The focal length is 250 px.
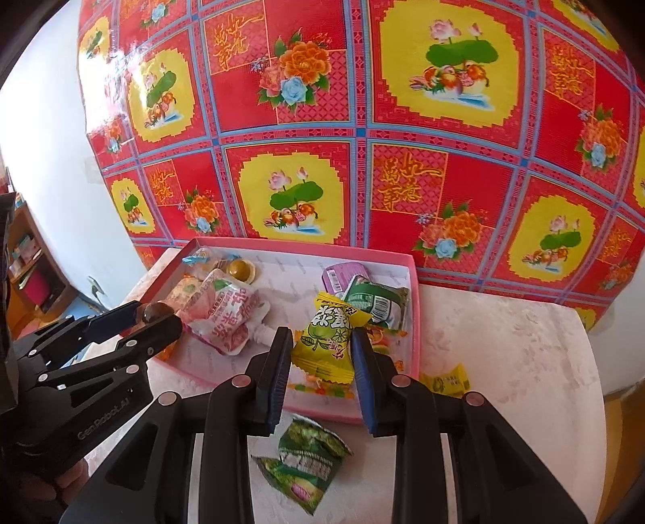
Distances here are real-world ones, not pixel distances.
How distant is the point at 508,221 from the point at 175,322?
29.5cm

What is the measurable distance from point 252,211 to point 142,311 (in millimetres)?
162

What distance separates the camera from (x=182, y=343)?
0.707ft

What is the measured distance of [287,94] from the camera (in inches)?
6.69

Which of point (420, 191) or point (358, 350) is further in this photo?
point (420, 191)

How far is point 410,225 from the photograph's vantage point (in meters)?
0.229

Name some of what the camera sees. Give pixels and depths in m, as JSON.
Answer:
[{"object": "pale table", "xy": [504, 342], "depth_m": 0.193}, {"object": "crumpled green packet", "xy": [310, 455], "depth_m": 0.116}, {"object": "yellow-and-green candy packet", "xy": [326, 342], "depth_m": 0.108}, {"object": "small yellow packet", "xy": [447, 381], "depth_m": 0.161}]

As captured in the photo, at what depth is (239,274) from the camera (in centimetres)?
27.1

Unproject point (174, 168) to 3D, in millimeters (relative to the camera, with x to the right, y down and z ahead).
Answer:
(-181, -124, 244)

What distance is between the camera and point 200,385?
0.604ft

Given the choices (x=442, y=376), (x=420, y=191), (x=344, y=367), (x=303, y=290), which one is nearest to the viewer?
(x=344, y=367)

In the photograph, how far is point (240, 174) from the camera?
236 mm

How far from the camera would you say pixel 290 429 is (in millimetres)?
147

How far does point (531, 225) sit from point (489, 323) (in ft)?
0.365

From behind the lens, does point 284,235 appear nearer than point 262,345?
No

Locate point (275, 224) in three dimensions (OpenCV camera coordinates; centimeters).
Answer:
(-5.3, -5.1, 27.1)

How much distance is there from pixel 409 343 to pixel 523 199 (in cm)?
17.1

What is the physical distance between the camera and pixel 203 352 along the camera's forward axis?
0.686 feet
